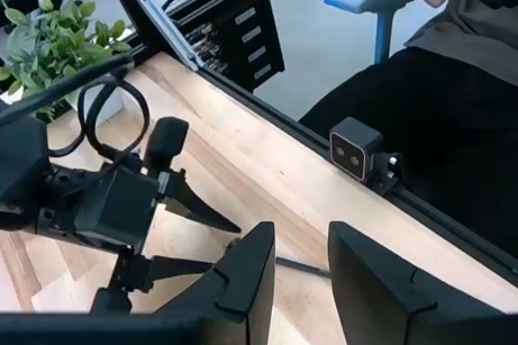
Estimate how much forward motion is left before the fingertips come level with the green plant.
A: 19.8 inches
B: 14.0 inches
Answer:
B
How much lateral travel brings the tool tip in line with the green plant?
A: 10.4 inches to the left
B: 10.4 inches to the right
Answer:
A
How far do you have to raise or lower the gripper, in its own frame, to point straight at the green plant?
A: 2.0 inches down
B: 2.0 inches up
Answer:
B
